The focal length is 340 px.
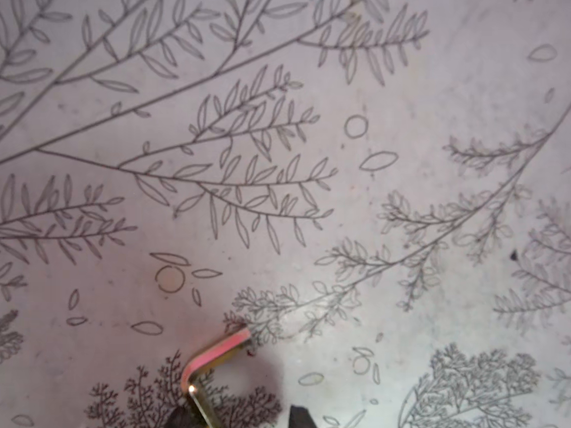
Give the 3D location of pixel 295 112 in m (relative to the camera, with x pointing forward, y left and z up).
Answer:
(0.089, -0.002, 0.024)

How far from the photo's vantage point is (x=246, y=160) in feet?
0.287

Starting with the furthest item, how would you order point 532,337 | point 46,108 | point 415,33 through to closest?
point 532,337
point 415,33
point 46,108

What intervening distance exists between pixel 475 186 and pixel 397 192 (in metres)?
0.026

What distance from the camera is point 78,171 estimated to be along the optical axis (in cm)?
7.5

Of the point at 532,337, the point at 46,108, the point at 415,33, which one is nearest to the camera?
the point at 46,108

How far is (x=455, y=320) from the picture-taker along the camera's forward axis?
0.116 metres

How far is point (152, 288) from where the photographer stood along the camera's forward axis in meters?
0.085

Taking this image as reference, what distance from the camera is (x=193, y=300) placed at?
0.290ft

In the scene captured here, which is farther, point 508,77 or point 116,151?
point 508,77

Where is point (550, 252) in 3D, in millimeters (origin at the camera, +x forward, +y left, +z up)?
(123, -85, -12)

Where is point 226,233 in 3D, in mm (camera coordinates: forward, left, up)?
(88, 16, -5)

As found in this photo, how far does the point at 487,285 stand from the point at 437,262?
0.068 ft

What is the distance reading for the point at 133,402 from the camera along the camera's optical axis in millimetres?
87

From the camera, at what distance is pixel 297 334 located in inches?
3.92

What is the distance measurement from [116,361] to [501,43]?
133mm

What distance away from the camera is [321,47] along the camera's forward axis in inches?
3.51

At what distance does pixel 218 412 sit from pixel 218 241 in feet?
0.159

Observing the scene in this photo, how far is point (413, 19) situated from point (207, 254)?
0.079 m

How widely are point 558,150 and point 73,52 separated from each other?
138mm

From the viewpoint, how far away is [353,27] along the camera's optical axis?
9.1cm

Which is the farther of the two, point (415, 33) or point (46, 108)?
point (415, 33)
